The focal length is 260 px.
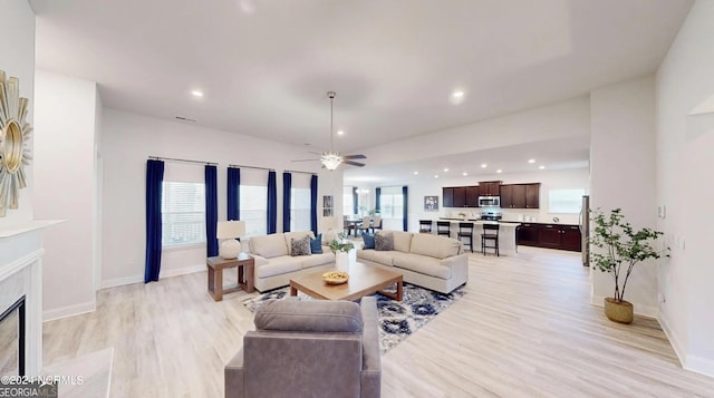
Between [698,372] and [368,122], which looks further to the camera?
[368,122]

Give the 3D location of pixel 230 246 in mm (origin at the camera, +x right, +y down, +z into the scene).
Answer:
(-2052, 778, 4215)

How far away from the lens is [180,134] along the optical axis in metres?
5.21

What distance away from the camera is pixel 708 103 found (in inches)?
83.6

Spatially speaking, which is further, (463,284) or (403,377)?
(463,284)

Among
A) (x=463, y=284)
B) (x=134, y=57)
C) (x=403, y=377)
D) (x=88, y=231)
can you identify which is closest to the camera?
(x=403, y=377)

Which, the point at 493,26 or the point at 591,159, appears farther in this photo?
the point at 591,159

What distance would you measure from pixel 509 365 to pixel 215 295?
3.80m

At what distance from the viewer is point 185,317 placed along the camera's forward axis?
11.0 feet

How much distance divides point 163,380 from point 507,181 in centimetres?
1053

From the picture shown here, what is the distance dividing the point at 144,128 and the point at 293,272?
3.87 m

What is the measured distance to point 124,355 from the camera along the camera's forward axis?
2.54 m

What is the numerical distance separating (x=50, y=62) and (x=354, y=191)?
12014mm

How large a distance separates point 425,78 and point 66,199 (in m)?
4.90

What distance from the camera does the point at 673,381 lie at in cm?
219

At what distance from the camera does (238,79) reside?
3375mm

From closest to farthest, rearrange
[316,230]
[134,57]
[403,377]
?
[403,377] < [134,57] < [316,230]

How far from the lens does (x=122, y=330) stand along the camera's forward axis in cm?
300

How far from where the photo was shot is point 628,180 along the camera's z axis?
138 inches

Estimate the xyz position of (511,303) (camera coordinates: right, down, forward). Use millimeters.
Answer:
(2268, 1539, 3816)

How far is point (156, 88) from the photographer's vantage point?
12.0ft

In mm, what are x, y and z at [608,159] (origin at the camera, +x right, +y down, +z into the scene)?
(3509, -545, 3627)

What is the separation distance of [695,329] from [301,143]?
6.84 m
